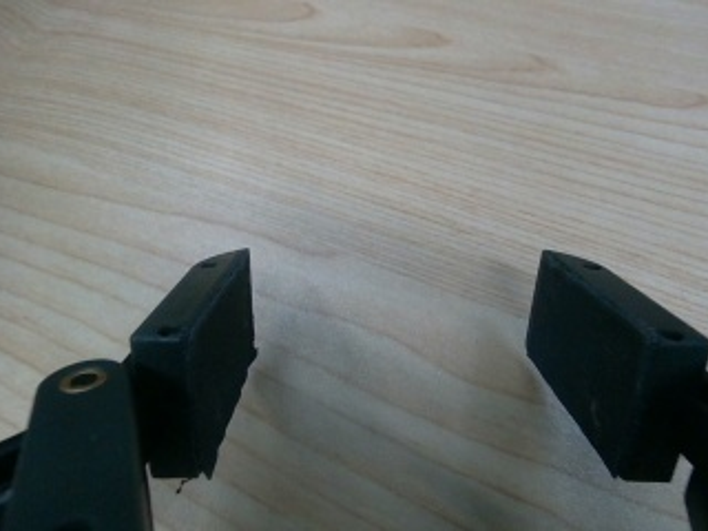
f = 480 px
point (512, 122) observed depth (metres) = 0.147
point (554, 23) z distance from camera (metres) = 0.171
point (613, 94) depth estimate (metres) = 0.153
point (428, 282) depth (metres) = 0.120
